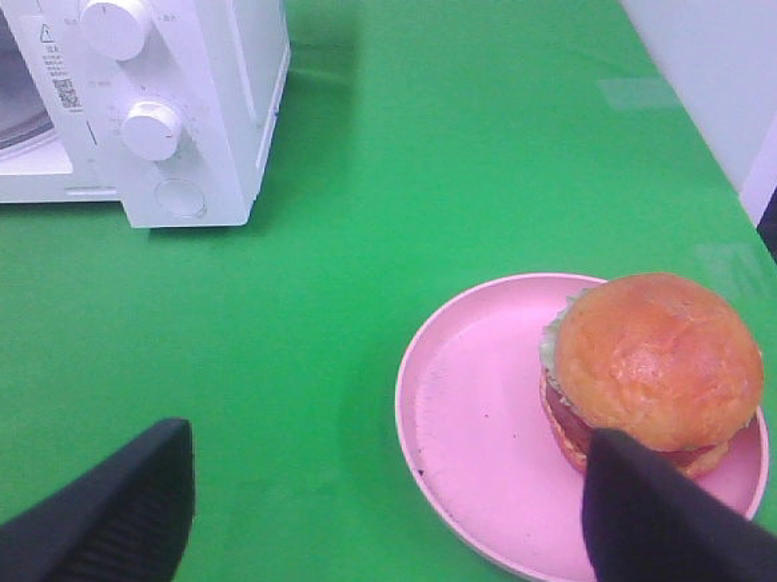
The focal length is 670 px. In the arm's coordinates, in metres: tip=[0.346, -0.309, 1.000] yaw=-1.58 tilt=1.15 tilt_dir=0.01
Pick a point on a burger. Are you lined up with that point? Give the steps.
Burger: at (656, 362)
Spot straight below the gripper: below the image
Error right in the image: about 0.120 m
Error up in the image: about 0.131 m
Image right, in the arm's axes = (cos(yaw), sin(yaw)) = (cos(-1.58), sin(-1.58)) = (-0.009, -1.000)
Image up, in the arm's axes = (-sin(yaw), cos(yaw)) = (1.000, -0.009)
Move = error right * image right + error up * image up = 0.120 * (-0.009, -1.000) + 0.131 * (1.000, -0.009) = (0.130, -0.121) m
Target = tip + move = (0.346, -0.309) + (0.130, -0.121) = (0.476, -0.430) m
Length of the move = sqrt(0.130^2 + (-0.121)^2) = 0.178 m
Lined up (within 0.02 m)? 0.178 >= 0.02, so no
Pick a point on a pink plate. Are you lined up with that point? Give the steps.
Pink plate: at (475, 427)
Spot straight below the gripper: below the image
Error right in the image: about 0.047 m
Error up in the image: about 0.160 m
Image right, in the arm's axes = (cos(yaw), sin(yaw)) = (cos(-1.58), sin(-1.58)) = (-0.009, -1.000)
Image up, in the arm's axes = (-sin(yaw), cos(yaw)) = (1.000, -0.009)
Move = error right * image right + error up * image up = 0.047 * (-0.009, -1.000) + 0.160 * (1.000, -0.009) = (0.160, -0.048) m
Target = tip + move = (0.346, -0.309) + (0.160, -0.048) = (0.506, -0.357) m
Length of the move = sqrt(0.160^2 + (-0.048)^2) = 0.167 m
Lined up (within 0.02 m)? 0.167 >= 0.02, so no
